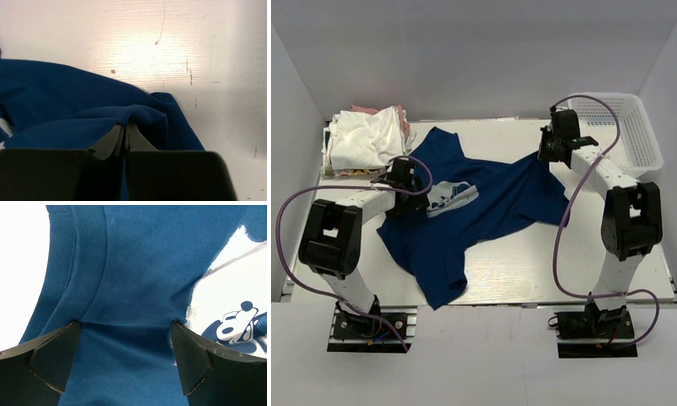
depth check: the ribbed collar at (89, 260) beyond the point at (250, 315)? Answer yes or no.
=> no
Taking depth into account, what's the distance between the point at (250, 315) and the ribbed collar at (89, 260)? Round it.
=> 16 centimetres
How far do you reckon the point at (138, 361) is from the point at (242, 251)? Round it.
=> 14 centimetres
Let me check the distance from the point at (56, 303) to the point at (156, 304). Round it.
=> 9 centimetres
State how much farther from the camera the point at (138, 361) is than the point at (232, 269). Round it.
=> 3 centimetres
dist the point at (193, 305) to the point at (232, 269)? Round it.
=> 4 centimetres
